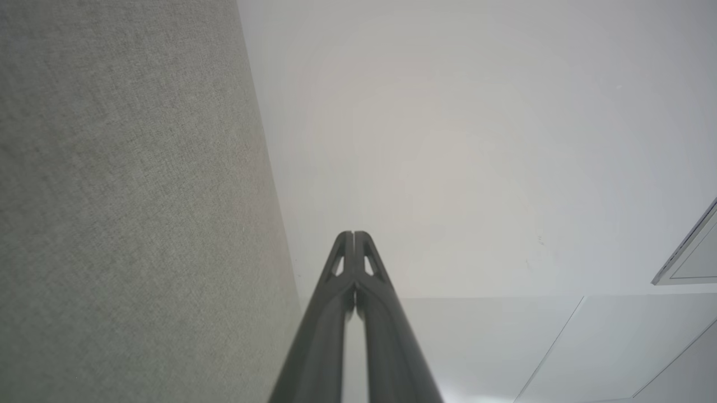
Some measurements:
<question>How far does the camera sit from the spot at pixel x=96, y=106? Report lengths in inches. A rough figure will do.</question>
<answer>About 5 in</answer>
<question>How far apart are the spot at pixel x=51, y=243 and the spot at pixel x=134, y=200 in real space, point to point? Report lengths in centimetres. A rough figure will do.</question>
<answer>About 4 cm</answer>
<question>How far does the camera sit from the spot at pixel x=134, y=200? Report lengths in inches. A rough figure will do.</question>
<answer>About 6 in</answer>
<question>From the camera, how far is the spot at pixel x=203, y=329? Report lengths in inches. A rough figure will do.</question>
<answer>About 8 in</answer>
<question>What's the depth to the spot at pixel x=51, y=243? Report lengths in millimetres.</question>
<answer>About 106 mm</answer>
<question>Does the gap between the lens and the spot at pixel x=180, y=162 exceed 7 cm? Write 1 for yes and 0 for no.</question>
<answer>1</answer>
